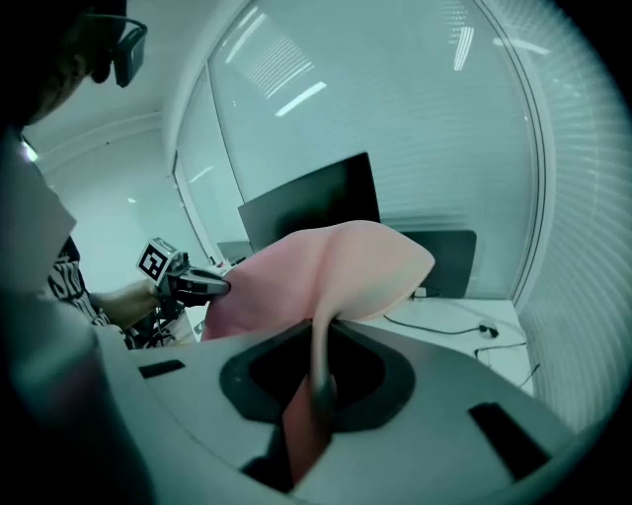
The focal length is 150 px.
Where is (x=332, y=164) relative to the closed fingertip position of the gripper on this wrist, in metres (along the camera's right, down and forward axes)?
(0.035, -0.228, 0.182)

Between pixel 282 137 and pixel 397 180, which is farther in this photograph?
pixel 282 137

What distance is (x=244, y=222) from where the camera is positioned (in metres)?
0.650

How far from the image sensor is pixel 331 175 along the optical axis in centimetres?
30.0

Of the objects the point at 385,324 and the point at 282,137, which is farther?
the point at 282,137

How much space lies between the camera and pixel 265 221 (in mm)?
529

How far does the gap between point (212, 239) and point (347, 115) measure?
1.863 meters

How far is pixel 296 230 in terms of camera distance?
442 millimetres

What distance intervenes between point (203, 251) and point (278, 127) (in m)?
2.819

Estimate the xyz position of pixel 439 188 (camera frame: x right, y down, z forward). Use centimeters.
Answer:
(32.4, -15.8, 32.0)

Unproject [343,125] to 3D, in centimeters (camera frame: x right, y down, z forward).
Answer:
(7.4, -37.2, 37.7)

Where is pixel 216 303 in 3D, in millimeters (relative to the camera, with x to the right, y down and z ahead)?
(-224, 123, 281)

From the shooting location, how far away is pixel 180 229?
2.098 meters

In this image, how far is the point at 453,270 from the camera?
0.344m

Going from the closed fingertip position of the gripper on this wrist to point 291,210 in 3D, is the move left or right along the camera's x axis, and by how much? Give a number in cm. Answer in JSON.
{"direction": "left", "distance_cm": 7.0}

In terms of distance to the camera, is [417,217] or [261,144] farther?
[261,144]

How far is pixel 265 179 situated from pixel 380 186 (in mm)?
531

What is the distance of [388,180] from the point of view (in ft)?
1.300

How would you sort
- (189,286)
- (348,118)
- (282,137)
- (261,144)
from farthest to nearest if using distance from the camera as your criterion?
(261,144), (282,137), (348,118), (189,286)

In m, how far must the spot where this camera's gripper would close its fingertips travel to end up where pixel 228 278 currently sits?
0.267

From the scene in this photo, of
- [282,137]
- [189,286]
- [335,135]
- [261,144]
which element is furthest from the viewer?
[261,144]

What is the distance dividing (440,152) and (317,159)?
1.247ft

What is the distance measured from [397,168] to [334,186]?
217 millimetres

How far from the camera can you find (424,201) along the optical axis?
0.362 metres

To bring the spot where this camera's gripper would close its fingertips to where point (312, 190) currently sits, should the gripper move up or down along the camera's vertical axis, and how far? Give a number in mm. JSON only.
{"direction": "up", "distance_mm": 191}

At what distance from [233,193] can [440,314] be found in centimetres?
120.6

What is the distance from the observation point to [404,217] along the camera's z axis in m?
0.418
